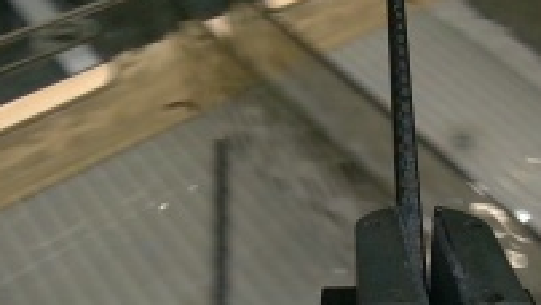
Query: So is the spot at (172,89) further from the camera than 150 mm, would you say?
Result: Yes.
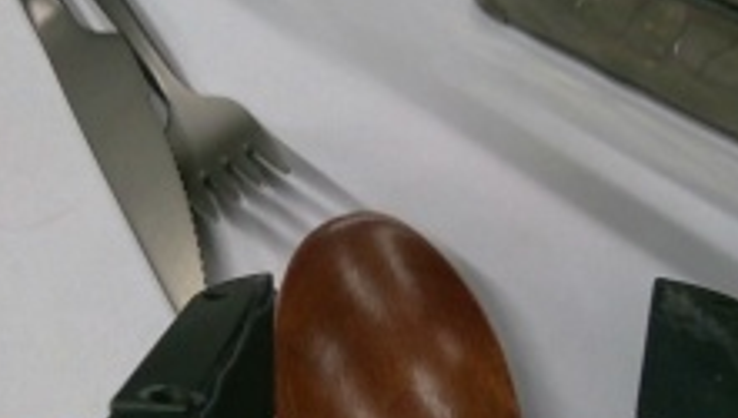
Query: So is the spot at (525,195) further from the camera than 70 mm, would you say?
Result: Yes.
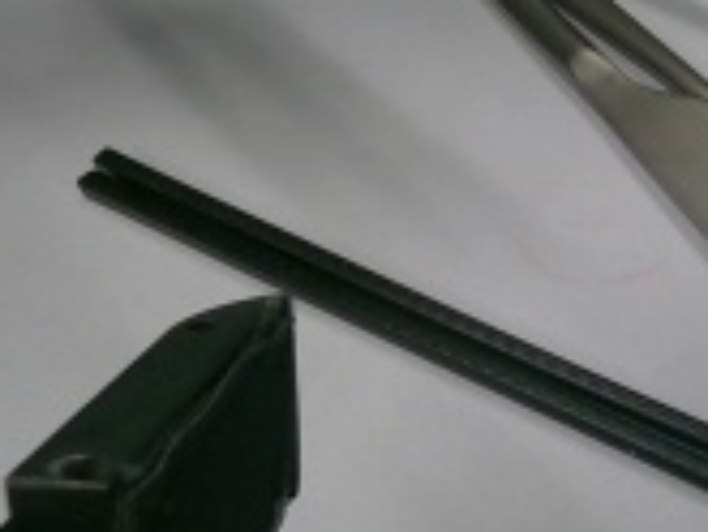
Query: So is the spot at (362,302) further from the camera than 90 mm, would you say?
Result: Yes.
